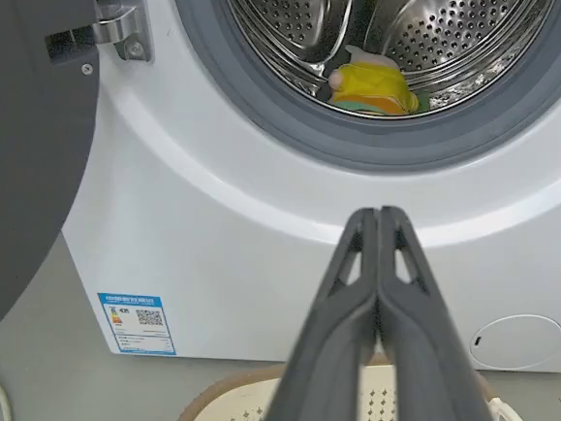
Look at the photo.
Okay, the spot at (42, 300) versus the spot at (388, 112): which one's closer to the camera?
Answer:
spot at (388, 112)
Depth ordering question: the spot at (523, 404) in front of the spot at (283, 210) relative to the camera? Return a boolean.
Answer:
False
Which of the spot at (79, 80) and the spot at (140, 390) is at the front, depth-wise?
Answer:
spot at (79, 80)
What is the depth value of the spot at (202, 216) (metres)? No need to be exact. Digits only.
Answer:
0.48
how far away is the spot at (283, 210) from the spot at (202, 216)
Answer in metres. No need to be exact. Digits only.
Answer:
0.08
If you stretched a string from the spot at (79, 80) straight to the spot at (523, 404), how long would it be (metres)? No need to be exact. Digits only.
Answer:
0.60
